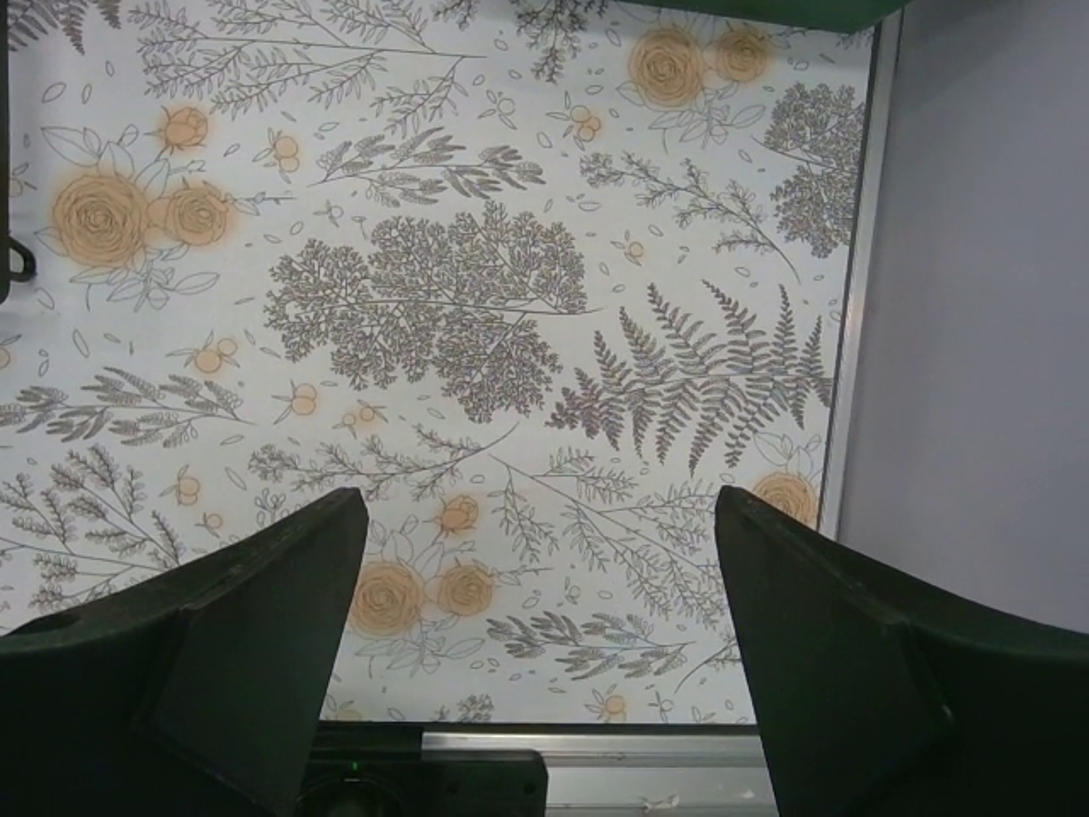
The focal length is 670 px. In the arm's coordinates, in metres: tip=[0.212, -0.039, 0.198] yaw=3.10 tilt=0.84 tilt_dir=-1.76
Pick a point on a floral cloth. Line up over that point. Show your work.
Floral cloth: pixel (443, 324)
Spot straight below the gripper: (485, 436)
Gap right in the image ≈ -0.020 m
Gap up in the image ≈ 0.056 m
Image right, in the arm's axes = (cos(yaw), sin(yaw)) = (cos(3.10), sin(3.10)) = (-0.999, 0.042)
Image up, in the arm's axes = (-sin(yaw), cos(yaw)) = (-0.042, -0.999)
Move = gap right × image right + gap up × image up = -0.020 × (-0.999, 0.042) + 0.056 × (-0.042, -0.999) = (0.018, -0.057) m
Target = tip + move = (0.212, -0.039) + (0.018, -0.057) = (0.230, -0.096) m
Distance to move = √(0.018² + (-0.057)²) = 0.060 m
Lined up to begin with (within 0.02 m)? 0.060 ≥ 0.02, so no
